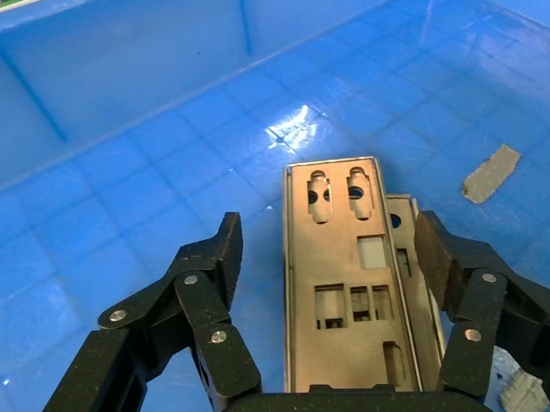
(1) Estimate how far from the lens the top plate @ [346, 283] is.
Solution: 5.9 inches
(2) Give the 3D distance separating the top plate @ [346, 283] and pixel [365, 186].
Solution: 2.0 inches
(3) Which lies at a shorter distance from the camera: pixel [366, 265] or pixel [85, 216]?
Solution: Pixel [366, 265]
